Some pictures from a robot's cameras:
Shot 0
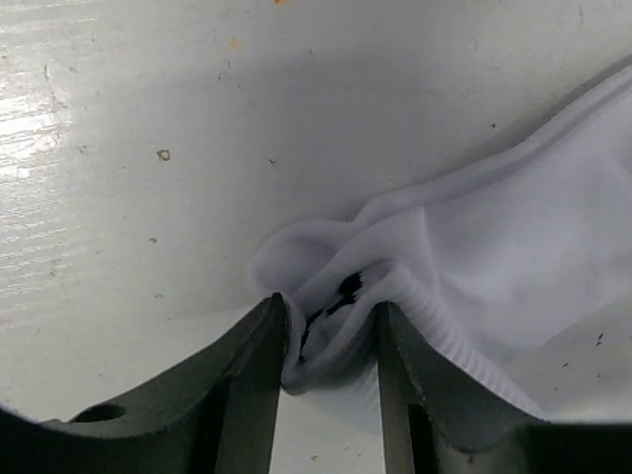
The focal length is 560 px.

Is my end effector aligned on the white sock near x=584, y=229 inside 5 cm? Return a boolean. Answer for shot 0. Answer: false
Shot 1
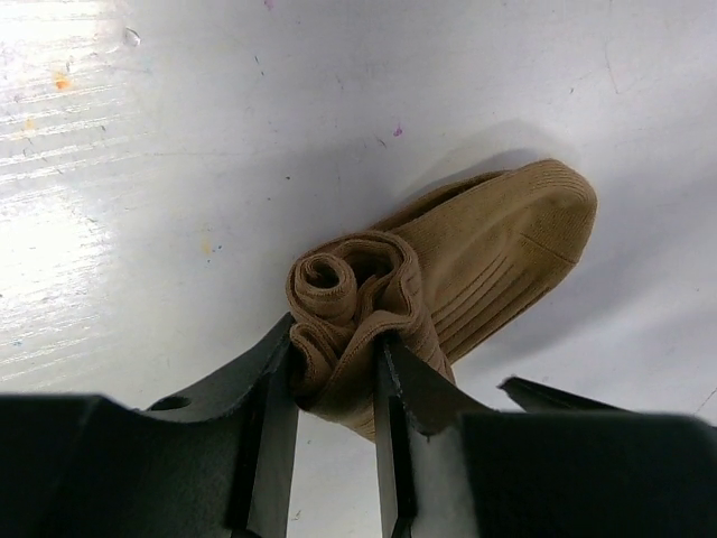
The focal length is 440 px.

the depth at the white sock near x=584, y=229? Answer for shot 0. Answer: 17.5 cm
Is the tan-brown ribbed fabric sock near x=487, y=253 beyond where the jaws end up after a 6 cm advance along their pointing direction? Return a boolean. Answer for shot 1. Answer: false
